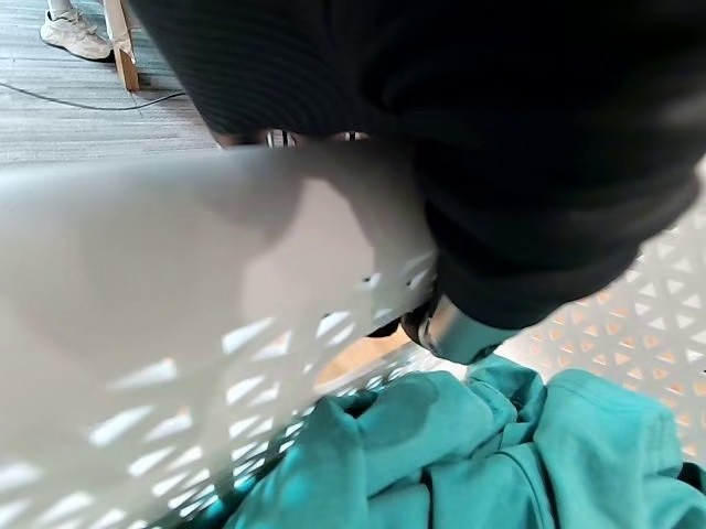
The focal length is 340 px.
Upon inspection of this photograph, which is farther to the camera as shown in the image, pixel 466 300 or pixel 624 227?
pixel 466 300

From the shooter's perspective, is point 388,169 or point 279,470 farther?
point 279,470

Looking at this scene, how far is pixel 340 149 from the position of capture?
0.065m

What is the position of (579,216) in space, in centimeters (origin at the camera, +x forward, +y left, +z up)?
(6.2, -3.9, 1.2)

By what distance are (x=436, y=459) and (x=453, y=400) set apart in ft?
0.074

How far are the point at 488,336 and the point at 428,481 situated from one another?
0.061m

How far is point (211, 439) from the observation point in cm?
8.9

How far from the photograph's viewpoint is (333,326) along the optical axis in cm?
8.6

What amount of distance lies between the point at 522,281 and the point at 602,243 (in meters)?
0.017

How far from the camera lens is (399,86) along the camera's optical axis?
0.190 feet

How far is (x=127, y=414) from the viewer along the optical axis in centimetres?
6.7

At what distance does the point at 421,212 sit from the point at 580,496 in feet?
0.413

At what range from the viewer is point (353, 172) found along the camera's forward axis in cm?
6.8

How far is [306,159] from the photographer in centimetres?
6.3

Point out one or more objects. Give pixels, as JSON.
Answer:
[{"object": "teal garment", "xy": [463, 463]}]

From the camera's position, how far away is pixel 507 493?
124mm

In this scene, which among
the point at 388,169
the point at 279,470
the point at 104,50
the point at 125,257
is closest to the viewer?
the point at 125,257

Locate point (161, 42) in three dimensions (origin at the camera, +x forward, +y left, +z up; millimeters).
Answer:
(65, 37, 46)
